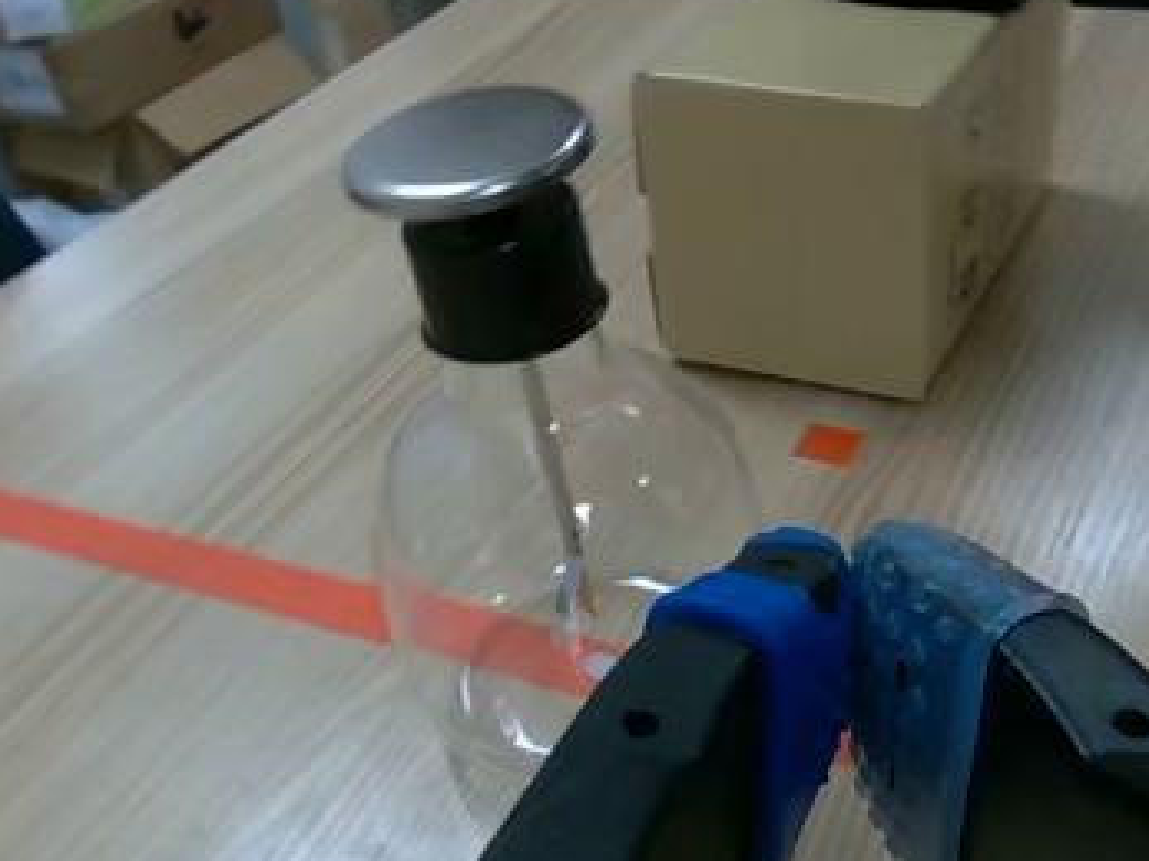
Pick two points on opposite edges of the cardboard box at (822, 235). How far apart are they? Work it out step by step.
Actual size ≈ 12.3 cm
Edges: (797, 376), (864, 7)
Size in pixels = √((864 - 797)² + (376 - 7)²) = 375 px
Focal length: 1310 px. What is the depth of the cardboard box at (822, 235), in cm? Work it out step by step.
Depth = focal length · actual size / size in pixels = 1310 · 12.3 / 375 = 43.0 cm
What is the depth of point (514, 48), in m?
0.740
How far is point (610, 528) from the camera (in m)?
0.291
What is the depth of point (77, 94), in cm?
198.7
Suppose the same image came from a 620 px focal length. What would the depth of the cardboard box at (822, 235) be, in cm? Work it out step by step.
Depth = focal length · actual size / size in pixels = 620 · 12.3 / 375 = 20.3 cm
